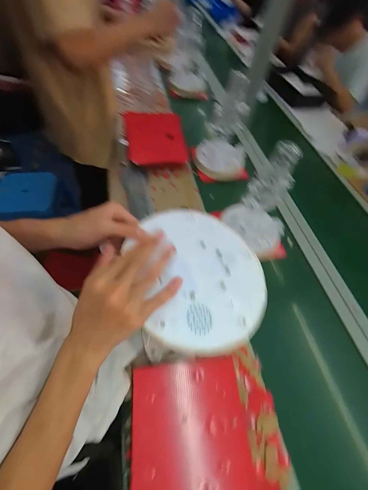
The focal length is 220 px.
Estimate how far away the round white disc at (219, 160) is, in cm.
92.0
